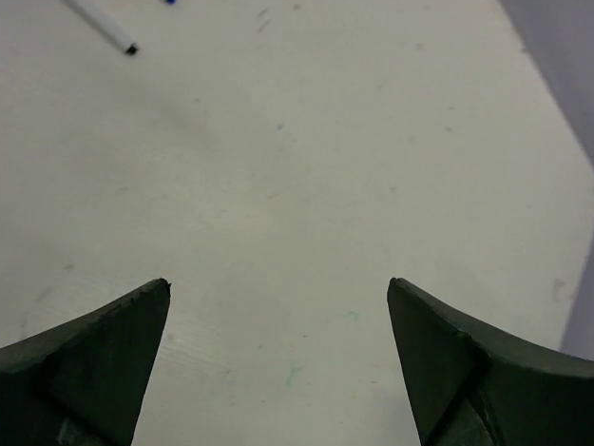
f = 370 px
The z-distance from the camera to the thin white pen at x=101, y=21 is 25.5cm.
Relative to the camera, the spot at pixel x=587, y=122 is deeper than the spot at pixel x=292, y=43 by 31.2cm.
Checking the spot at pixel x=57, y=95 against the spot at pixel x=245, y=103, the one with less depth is the spot at pixel x=57, y=95.
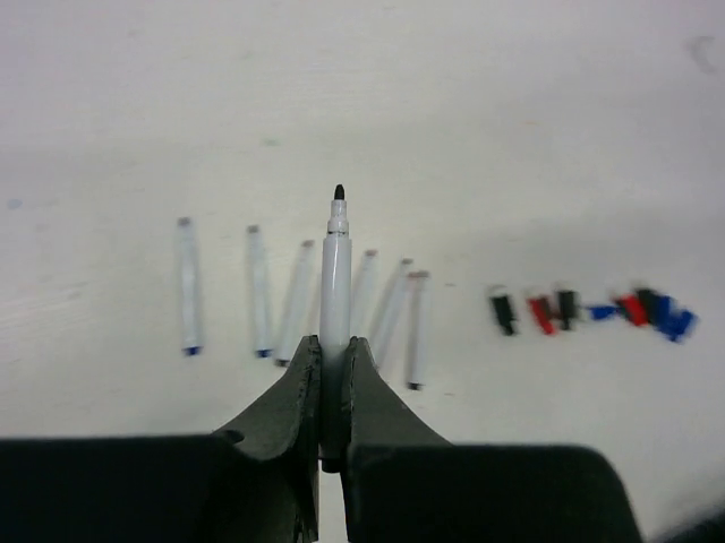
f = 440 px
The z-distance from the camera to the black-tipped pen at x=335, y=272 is 13.7cm.
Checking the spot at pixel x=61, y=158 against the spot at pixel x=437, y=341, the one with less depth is the spot at pixel x=61, y=158.
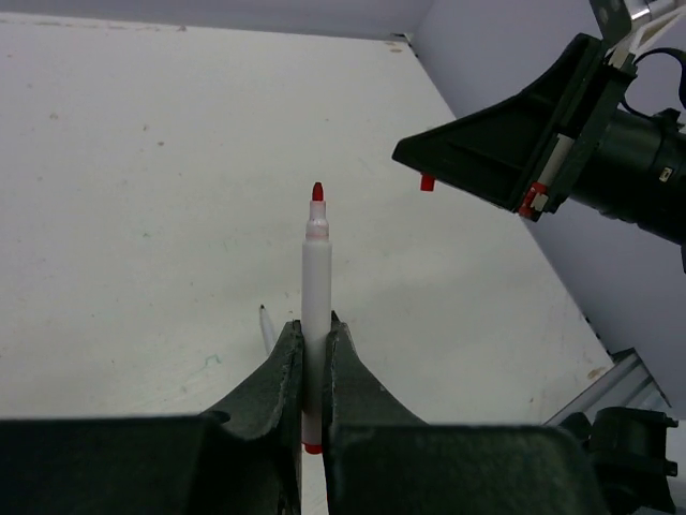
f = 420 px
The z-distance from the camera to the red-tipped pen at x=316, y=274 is 12.2cm.
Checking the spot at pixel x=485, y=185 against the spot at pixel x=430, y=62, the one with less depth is the spot at pixel x=485, y=185.
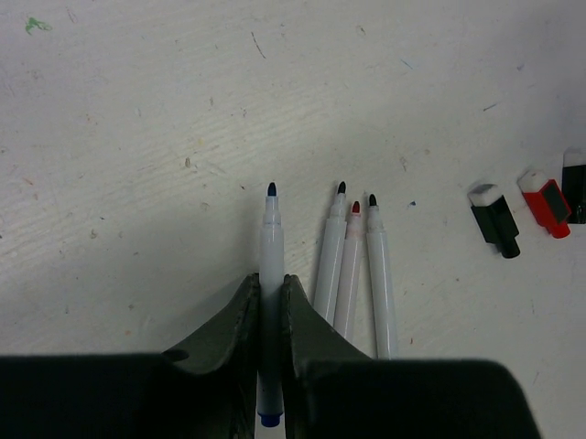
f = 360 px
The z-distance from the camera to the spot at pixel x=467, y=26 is 18.4cm.
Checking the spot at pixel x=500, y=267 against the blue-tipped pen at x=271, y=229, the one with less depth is the blue-tipped pen at x=271, y=229.
